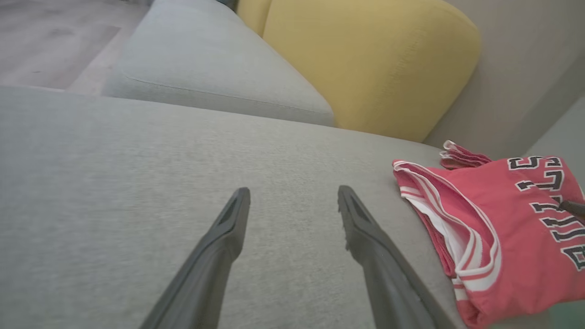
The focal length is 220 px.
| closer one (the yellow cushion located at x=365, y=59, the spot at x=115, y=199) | The spot at x=115, y=199 |
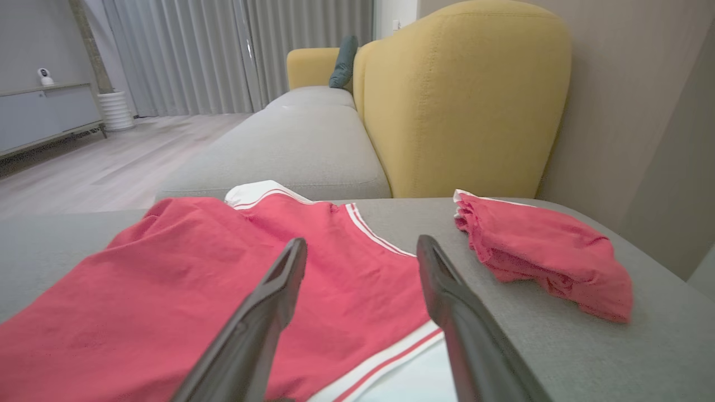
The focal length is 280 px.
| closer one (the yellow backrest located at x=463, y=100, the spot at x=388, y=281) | The spot at x=388, y=281 |
